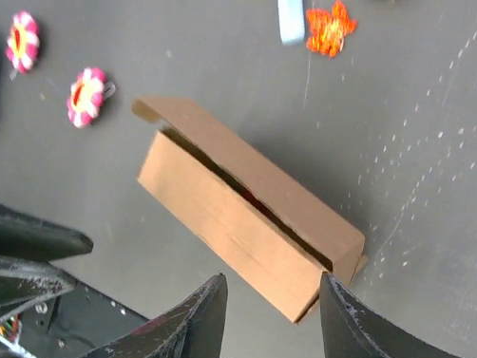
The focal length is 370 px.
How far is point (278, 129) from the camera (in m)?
0.361
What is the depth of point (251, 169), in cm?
25.1
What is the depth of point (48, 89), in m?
0.472
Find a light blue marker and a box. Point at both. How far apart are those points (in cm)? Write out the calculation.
Light blue marker: pixel (292, 30), depth ~ 34.6 cm
Box: pixel (278, 236), depth ~ 25.4 cm
Offset across the image ~ 19.2 cm
Depth offset = 34.6 - 25.4 = 9.2 cm
Total distance = sqrt(offset across the image**2 + depth offset**2) = sqrt(19.2**2 + 9.2**2) = 21.3 cm
